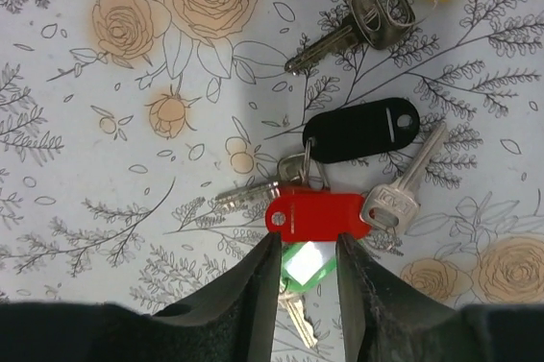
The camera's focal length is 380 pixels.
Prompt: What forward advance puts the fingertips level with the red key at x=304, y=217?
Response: 0.017 m

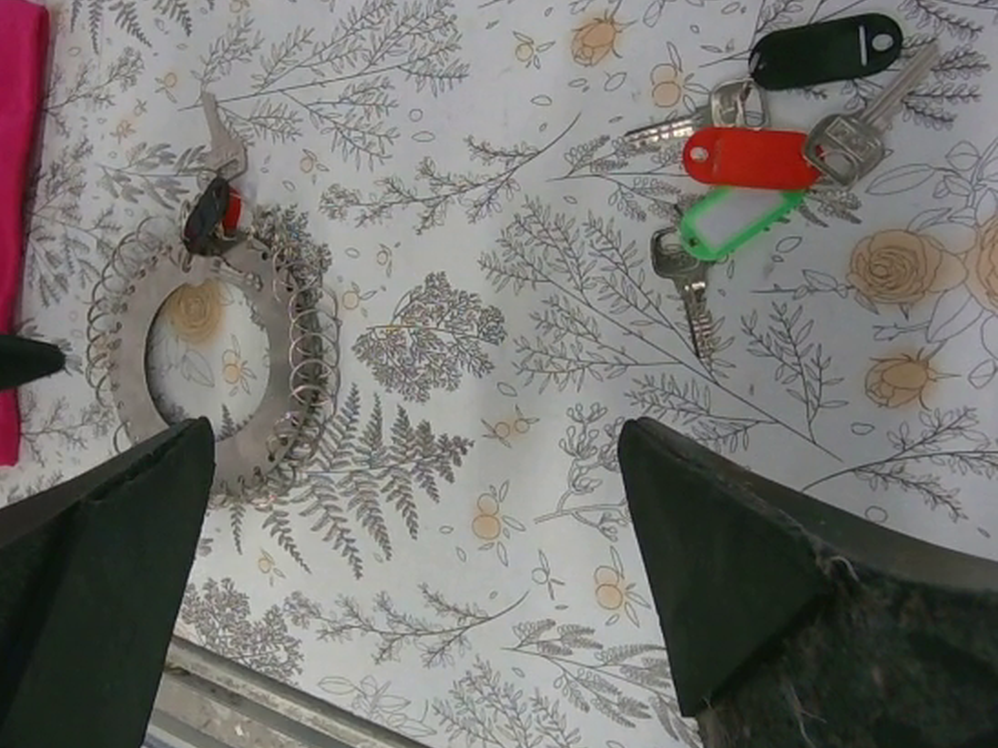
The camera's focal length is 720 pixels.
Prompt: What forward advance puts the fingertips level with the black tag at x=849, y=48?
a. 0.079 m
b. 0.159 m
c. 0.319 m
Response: b.

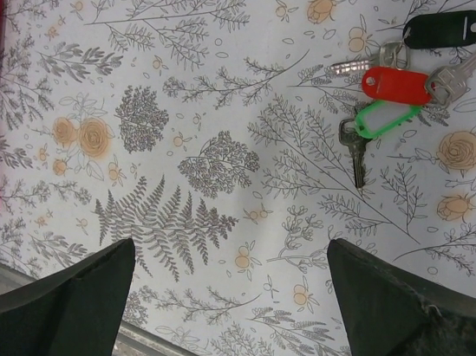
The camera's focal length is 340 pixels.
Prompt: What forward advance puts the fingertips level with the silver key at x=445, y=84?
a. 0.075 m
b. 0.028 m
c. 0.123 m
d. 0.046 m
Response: c.

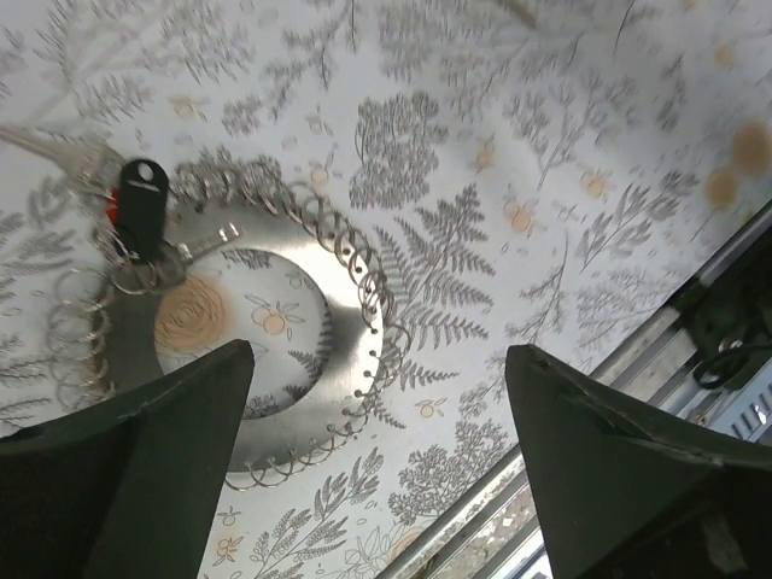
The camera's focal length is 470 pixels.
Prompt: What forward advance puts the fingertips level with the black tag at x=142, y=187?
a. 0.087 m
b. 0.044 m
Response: a.

